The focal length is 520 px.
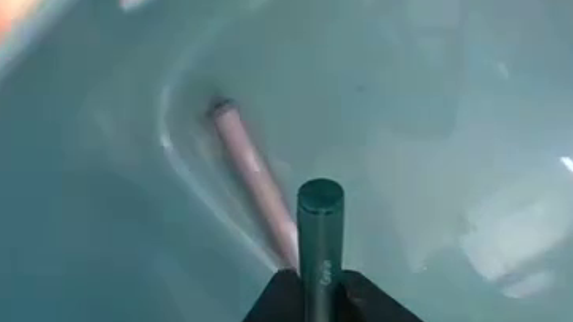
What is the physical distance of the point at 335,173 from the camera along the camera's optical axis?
0.150 m

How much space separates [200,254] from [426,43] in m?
0.083

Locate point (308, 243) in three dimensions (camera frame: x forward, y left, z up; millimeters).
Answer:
(92, -4, -15)

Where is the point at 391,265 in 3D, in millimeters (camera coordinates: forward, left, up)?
(162, -33, -33)

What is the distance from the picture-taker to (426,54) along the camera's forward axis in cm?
13.9

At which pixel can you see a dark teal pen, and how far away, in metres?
(319, 275), 0.094 metres

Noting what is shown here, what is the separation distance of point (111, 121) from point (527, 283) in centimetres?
13.8

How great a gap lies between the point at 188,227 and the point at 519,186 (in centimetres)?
9.8

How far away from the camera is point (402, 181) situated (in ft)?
0.499

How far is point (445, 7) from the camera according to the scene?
0.441 ft

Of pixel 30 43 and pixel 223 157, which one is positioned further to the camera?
pixel 223 157

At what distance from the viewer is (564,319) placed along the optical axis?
6.78 inches

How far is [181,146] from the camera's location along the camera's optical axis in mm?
144

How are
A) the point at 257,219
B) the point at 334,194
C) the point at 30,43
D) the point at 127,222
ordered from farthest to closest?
the point at 257,219 > the point at 127,222 > the point at 334,194 > the point at 30,43

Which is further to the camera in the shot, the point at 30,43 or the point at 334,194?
the point at 334,194

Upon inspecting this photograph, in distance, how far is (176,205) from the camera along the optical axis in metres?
0.142

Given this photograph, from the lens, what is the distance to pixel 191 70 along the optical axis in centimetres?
13.7
